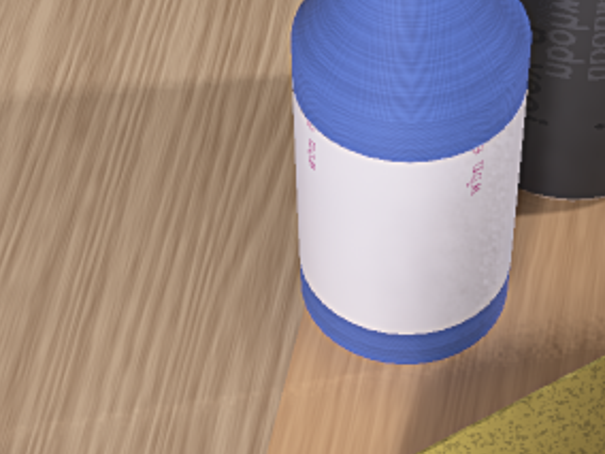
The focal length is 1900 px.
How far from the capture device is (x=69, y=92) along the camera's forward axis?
628 millimetres

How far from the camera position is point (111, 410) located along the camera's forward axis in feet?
1.801

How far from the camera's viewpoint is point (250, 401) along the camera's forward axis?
1.804ft

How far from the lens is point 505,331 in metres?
0.562

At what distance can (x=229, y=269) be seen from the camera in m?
0.580

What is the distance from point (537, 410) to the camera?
1.632 ft

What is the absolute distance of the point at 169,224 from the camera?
59.2cm

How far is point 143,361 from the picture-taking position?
0.559m
